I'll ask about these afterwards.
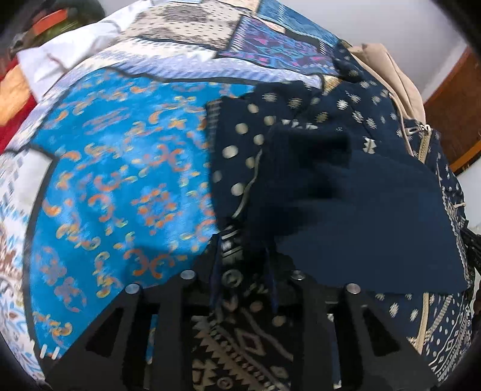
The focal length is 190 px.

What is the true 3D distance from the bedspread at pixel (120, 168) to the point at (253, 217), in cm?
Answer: 10 cm.
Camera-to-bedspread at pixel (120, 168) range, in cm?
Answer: 12 cm.
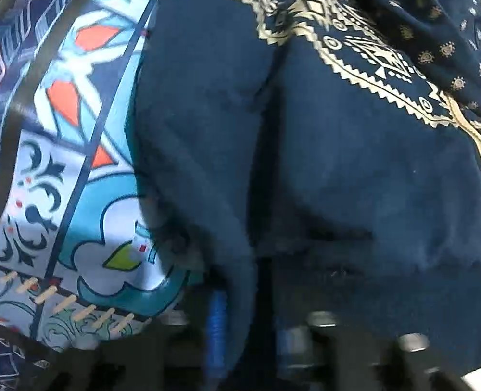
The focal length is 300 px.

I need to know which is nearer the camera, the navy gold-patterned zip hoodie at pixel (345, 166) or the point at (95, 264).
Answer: The point at (95, 264).
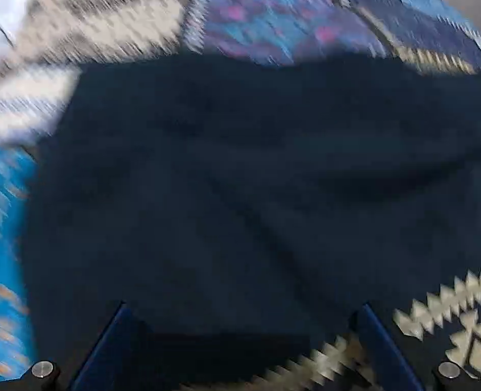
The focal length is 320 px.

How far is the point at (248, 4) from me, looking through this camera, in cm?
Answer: 34 cm.
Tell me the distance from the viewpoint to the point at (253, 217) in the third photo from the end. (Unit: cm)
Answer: 11 cm.
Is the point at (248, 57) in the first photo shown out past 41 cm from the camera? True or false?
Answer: False.
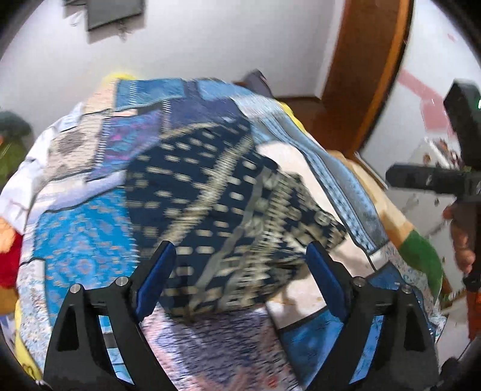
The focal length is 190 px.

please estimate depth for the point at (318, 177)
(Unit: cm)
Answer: 32 cm.
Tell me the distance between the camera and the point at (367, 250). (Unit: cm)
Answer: 23 cm.
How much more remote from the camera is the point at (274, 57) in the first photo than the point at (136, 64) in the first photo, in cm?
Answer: 5 cm.
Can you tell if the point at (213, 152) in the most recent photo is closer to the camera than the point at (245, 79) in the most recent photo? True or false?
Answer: True.
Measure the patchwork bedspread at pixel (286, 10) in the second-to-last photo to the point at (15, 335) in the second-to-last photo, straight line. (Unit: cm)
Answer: 43 cm.
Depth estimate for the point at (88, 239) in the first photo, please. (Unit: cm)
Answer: 9 cm.
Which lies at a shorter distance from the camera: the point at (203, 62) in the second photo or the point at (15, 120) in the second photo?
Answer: The point at (15, 120) in the second photo.
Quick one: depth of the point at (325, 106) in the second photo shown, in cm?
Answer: 12 cm.
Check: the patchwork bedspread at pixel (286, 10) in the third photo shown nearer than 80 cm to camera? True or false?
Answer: True.
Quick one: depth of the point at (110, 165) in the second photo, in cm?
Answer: 10 cm.
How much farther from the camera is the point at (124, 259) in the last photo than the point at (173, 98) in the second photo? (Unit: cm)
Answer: 15 cm.
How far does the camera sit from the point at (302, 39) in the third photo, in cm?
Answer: 27 cm.
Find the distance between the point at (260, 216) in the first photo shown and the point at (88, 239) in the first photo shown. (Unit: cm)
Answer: 11 cm.
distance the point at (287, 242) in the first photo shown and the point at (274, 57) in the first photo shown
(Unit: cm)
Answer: 23 cm.
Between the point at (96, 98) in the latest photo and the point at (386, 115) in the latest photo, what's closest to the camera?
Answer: The point at (96, 98) in the latest photo.
